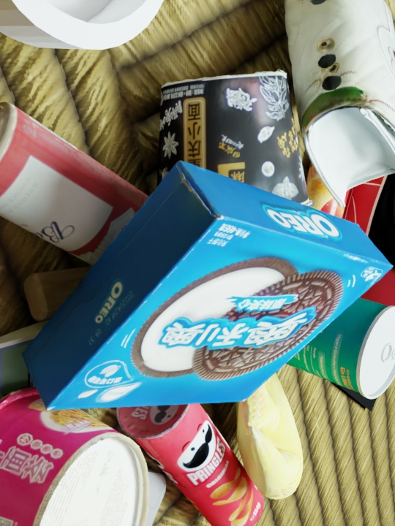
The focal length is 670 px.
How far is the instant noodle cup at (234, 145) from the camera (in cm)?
56.2
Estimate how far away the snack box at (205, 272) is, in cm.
51.9
